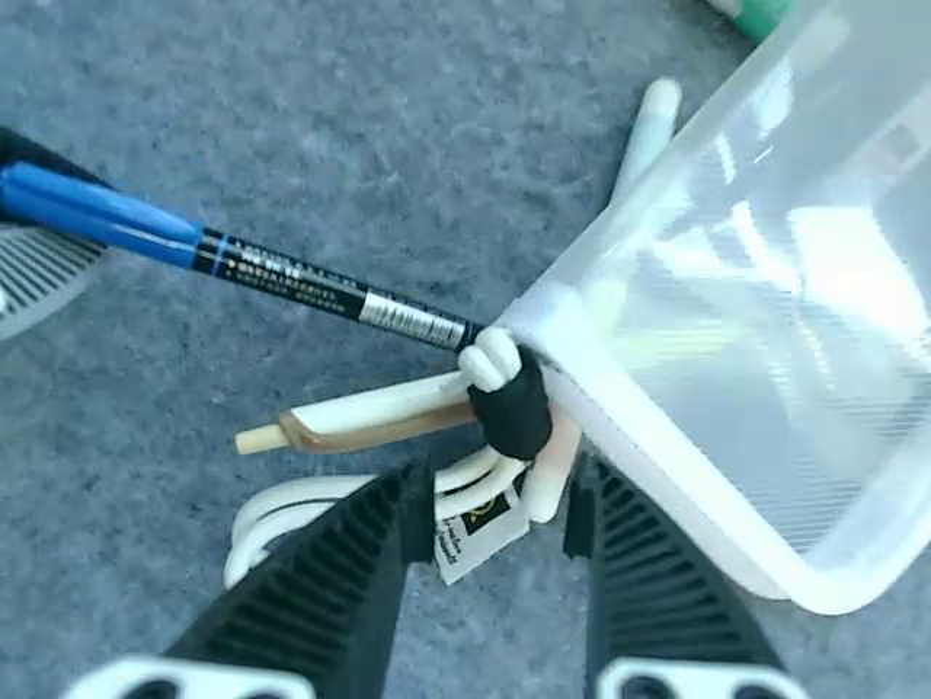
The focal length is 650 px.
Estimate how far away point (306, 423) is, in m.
0.149
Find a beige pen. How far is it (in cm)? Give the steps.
Pixel: (365, 423)
Edge pixels: (348, 397), (360, 449)
Span in the image = √((360 - 348)² + (449 - 397)²) = 53 px
True span ≈ 1.3 cm
Distance from the camera = focal length × true span / span in the image = 650 × 1.3 / 53 = 15.9 cm
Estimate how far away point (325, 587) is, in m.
0.092
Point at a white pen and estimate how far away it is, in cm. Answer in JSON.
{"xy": [648, 131], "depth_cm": 20.1}
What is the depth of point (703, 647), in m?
0.081
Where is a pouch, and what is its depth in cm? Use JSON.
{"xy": [757, 335], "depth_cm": 19.9}
